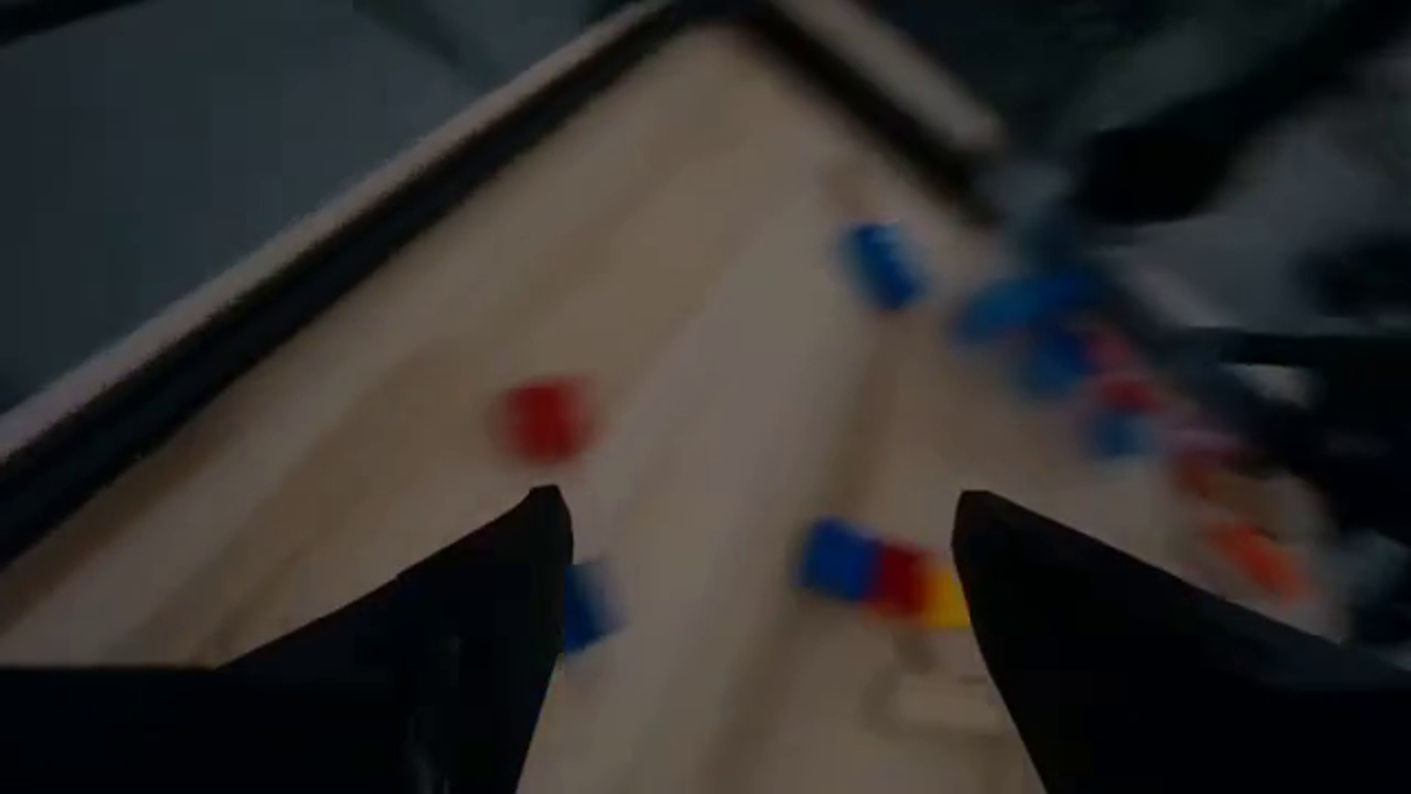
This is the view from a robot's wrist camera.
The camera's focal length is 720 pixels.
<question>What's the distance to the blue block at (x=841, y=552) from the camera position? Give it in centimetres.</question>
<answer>35.8 cm</answer>
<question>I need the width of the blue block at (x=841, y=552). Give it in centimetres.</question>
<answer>3.6 cm</answer>
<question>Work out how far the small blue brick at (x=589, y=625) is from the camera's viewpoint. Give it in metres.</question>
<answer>0.288 m</answer>
